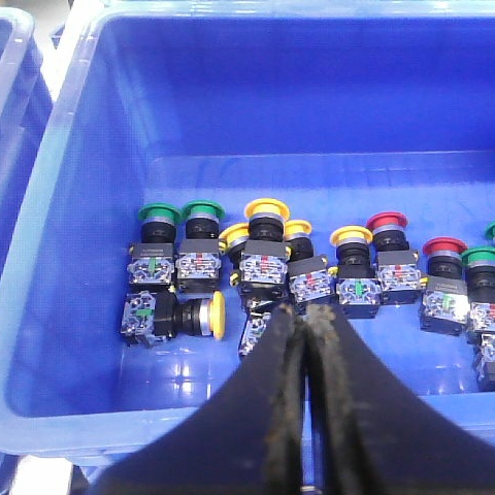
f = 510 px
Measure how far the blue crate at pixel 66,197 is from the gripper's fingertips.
Distance is 0.241 metres.
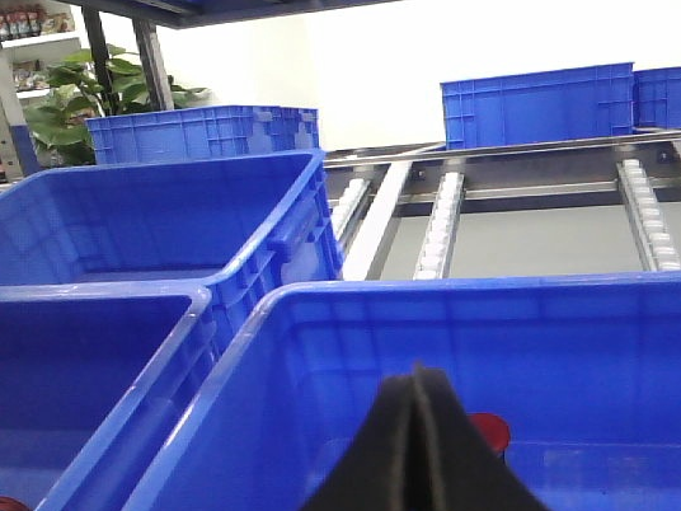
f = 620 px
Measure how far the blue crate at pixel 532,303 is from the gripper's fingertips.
Distance is 0.343 metres.
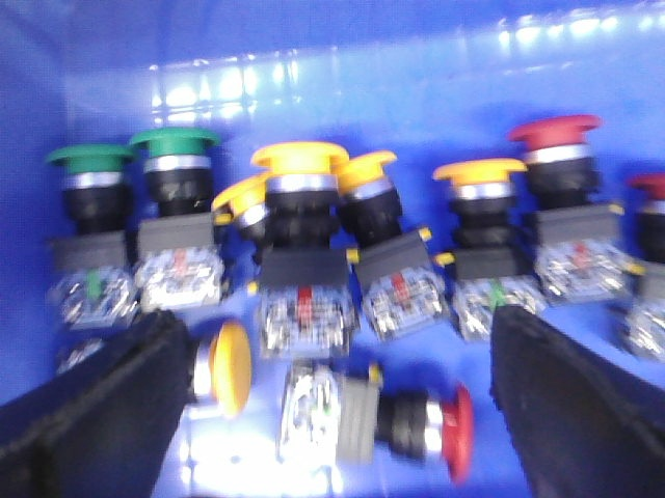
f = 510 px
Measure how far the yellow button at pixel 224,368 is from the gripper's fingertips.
Distance is 0.103 metres.
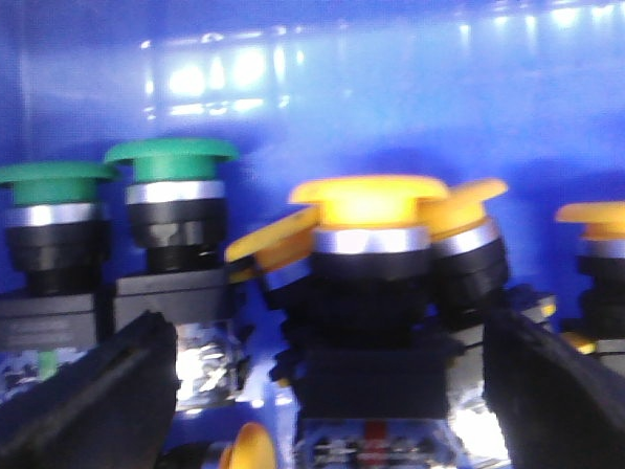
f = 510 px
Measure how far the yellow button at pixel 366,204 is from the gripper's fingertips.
Distance is 0.040 metres.
